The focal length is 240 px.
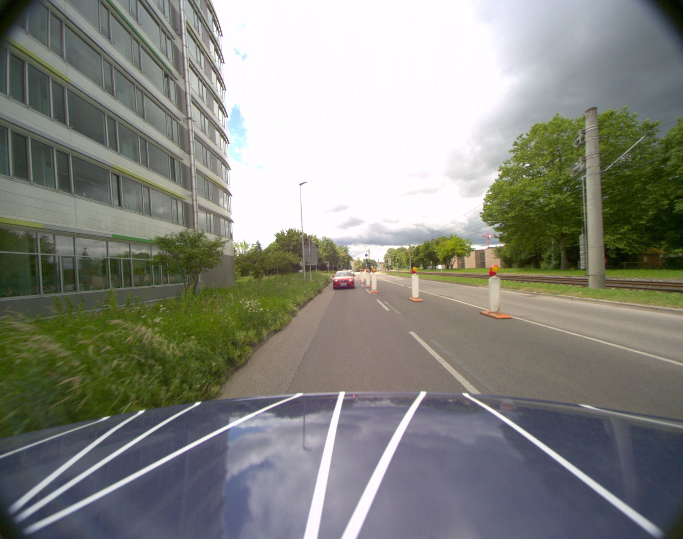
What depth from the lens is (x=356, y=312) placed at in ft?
29.9

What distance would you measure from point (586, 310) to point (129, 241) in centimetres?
2214

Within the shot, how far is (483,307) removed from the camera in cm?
911

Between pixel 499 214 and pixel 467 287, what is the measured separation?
750 inches

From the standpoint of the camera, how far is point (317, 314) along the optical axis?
894cm

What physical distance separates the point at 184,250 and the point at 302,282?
884 centimetres

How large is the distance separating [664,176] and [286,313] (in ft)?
126

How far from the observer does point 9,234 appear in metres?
10.3

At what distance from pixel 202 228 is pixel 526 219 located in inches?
1357

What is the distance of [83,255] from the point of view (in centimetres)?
1329

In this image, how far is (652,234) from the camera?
23378 millimetres

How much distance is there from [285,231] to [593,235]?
192ft

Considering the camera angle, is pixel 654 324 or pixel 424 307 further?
pixel 424 307

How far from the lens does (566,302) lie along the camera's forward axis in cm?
944

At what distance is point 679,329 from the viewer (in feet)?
17.9

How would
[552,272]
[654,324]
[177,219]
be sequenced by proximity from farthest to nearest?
[552,272]
[177,219]
[654,324]

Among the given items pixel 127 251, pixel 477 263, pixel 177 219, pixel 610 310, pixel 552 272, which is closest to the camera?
pixel 610 310

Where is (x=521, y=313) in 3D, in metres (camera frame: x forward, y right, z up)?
(7.93, 5.91, -1.35)

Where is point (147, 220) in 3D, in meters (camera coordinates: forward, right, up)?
(16.18, -13.14, 3.46)

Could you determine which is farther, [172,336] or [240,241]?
[240,241]

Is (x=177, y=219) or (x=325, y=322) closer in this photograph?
(x=325, y=322)

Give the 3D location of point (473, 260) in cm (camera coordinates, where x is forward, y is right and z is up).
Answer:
(7589, 4144, 384)

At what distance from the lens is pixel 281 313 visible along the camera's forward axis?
728cm
